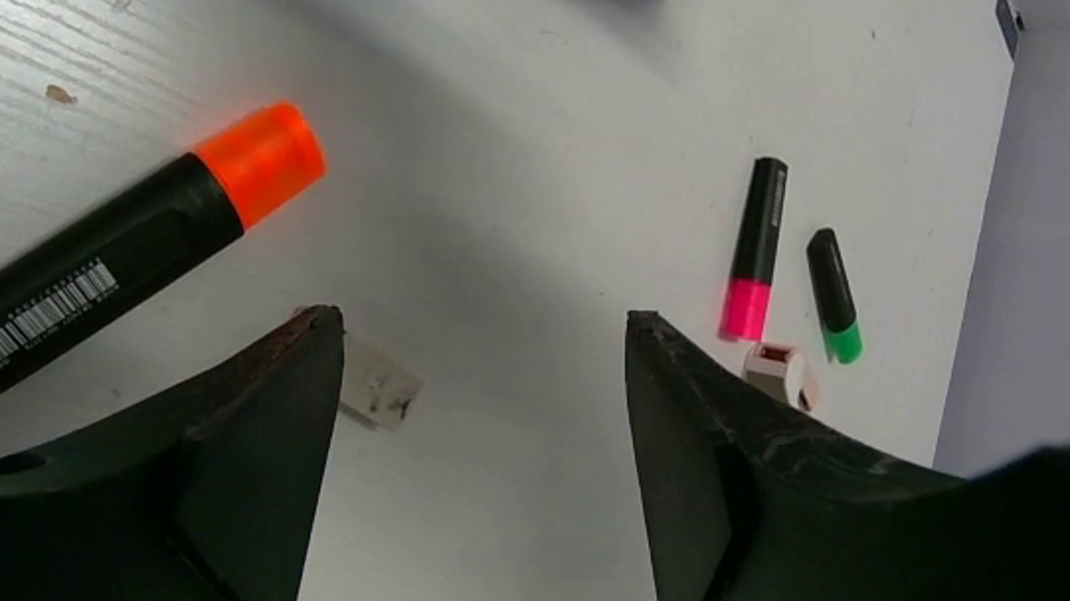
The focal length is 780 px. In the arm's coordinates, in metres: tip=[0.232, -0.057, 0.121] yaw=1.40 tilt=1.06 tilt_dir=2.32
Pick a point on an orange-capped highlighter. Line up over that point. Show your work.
Orange-capped highlighter: pixel (131, 254)
Spot straight below the gripper: (210, 266)
Offset right in the image ≈ -0.027 m
Offset up in the image ≈ 0.008 m
Image right, in the arm's axes = (cos(yaw), sin(yaw)) = (cos(1.40), sin(1.40)) = (0.170, 0.985)
Image up, in the arm's axes = (-sin(yaw), cos(yaw)) = (-0.985, 0.170)
Move = offset right × image right + offset up × image up = -0.027 × (0.170, 0.985) + 0.008 × (-0.985, 0.170) = (-0.012, -0.025) m
New position = tip + move = (0.232, -0.057) + (-0.012, -0.025) = (0.220, -0.082) m
Distance to move = √((-0.012)² + (-0.025)²) = 0.028 m
Already lined up (within 0.02 m)? 0.028 ≥ 0.02, so no
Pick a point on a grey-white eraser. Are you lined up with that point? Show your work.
Grey-white eraser: pixel (376, 386)
Spot straight below the gripper: (210, 266)
Offset right in the image ≈ 0.053 m
Offset up in the image ≈ -0.046 m
Image right, in the arm's axes = (cos(yaw), sin(yaw)) = (cos(1.40), sin(1.40)) = (0.170, 0.985)
Image up, in the arm's axes = (-sin(yaw), cos(yaw)) = (-0.985, 0.170)
Move = offset right × image right + offset up × image up = 0.053 × (0.170, 0.985) + (-0.046) × (-0.985, 0.170) = (0.054, 0.044) m
New position = tip + move = (0.232, -0.057) + (0.054, 0.044) = (0.286, -0.013) m
Distance to move = √(0.054² + 0.044²) = 0.070 m
Lined up (within 0.02 m)? 0.070 ≥ 0.02, so no
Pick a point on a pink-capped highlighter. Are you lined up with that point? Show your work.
Pink-capped highlighter: pixel (756, 254)
Spot straight below the gripper: (210, 266)
Offset right in the image ≈ 0.310 m
Offset up in the image ≈ -0.027 m
Image right, in the arm's axes = (cos(yaw), sin(yaw)) = (cos(1.40), sin(1.40)) = (0.170, 0.985)
Image up, in the arm's axes = (-sin(yaw), cos(yaw)) = (-0.985, 0.170)
Move = offset right × image right + offset up × image up = 0.310 × (0.170, 0.985) + (-0.027) × (-0.985, 0.170) = (0.079, 0.301) m
New position = tip + move = (0.232, -0.057) + (0.079, 0.301) = (0.311, 0.244) m
Distance to move = √(0.079² + 0.301²) = 0.311 m
Lined up (within 0.02 m)? 0.311 ≥ 0.02, so no
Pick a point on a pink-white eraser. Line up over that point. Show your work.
Pink-white eraser: pixel (782, 372)
Spot straight below the gripper: (210, 266)
Offset right in the image ≈ 0.327 m
Offset up in the image ≈ -0.097 m
Image right, in the arm's axes = (cos(yaw), sin(yaw)) = (cos(1.40), sin(1.40)) = (0.170, 0.985)
Image up, in the arm's axes = (-sin(yaw), cos(yaw)) = (-0.985, 0.170)
Move = offset right × image right + offset up × image up = 0.327 × (0.170, 0.985) + (-0.097) × (-0.985, 0.170) = (0.151, 0.306) m
New position = tip + move = (0.232, -0.057) + (0.151, 0.306) = (0.383, 0.249) m
Distance to move = √(0.151² + 0.306²) = 0.341 m
Already lined up (within 0.02 m)? 0.341 ≥ 0.02, so no
